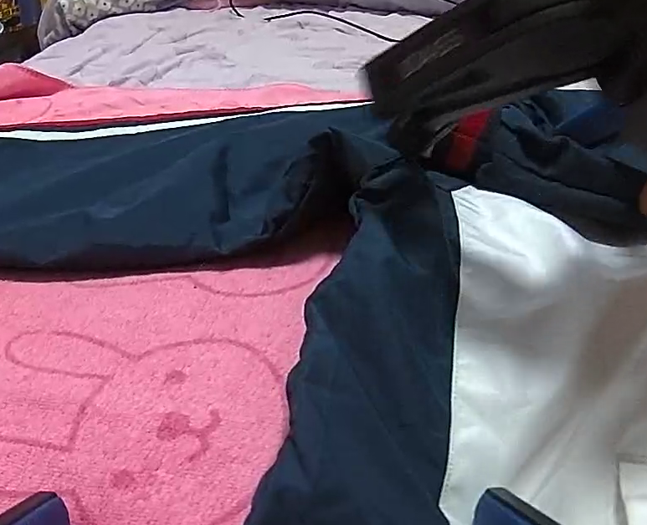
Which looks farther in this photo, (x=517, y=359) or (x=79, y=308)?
(x=79, y=308)

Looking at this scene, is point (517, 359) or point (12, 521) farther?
point (517, 359)

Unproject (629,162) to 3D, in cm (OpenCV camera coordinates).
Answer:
(14.4, -5.1, 27.0)

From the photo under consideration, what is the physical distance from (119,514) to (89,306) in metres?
0.099

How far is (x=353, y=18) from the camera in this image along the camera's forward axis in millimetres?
853

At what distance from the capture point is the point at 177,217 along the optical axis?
9.82 inches

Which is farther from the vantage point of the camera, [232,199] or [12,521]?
[232,199]

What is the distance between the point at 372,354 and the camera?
0.164m

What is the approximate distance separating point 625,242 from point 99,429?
0.228 meters

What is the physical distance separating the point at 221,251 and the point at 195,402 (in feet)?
0.257

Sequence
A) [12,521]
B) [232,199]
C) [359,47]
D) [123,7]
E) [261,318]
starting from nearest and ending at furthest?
[12,521]
[261,318]
[232,199]
[359,47]
[123,7]

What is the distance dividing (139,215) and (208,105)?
0.238 metres

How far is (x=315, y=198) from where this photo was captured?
23.8 centimetres

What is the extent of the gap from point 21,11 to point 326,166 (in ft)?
6.346

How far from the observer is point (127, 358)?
0.623 ft

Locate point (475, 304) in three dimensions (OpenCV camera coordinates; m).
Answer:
(0.050, 0.013, 0.203)

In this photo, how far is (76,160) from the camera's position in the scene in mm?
330

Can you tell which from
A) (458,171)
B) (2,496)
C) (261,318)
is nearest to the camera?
(2,496)

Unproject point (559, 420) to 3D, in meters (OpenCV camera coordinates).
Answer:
(0.065, 0.041, 0.159)

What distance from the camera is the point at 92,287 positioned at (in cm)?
22.7

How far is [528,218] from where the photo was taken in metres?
0.262

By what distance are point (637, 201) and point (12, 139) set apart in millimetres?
354

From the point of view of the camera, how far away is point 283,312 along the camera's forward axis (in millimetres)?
214
